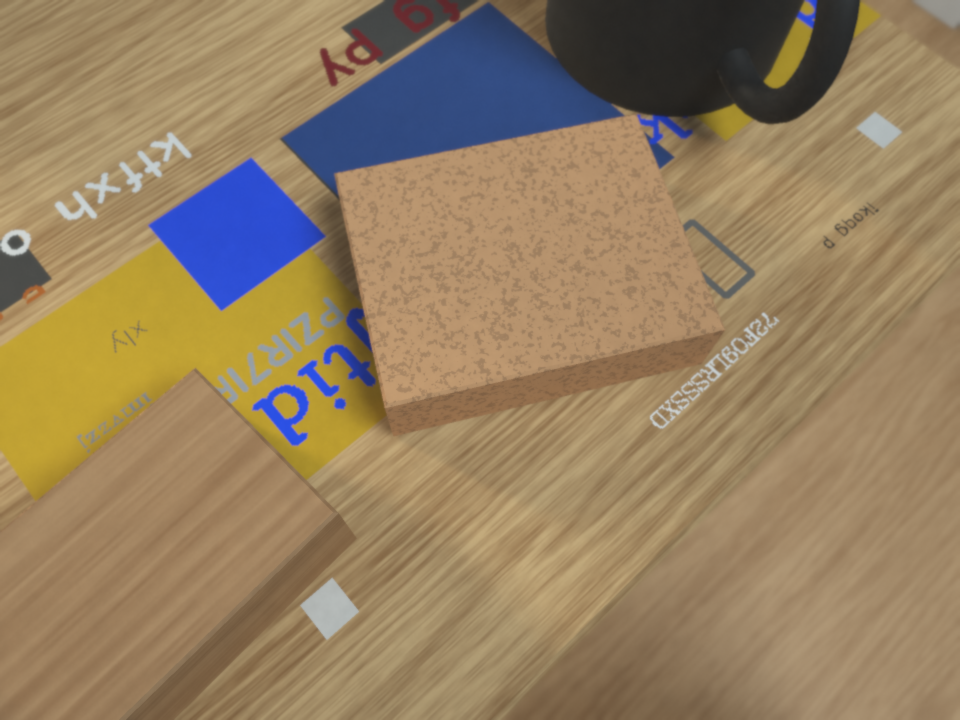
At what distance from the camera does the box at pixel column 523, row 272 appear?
Looks like 210mm.
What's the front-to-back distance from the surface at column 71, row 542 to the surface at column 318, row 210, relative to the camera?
Looks like 73mm.
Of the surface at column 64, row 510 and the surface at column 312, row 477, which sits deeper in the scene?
The surface at column 312, row 477 is the more distant one.
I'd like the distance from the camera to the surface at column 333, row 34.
Its depth is about 274mm.
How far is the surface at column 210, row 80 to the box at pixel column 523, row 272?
It comes to 136mm.
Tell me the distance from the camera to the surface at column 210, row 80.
That's 266mm.
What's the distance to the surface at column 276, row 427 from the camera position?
218mm.
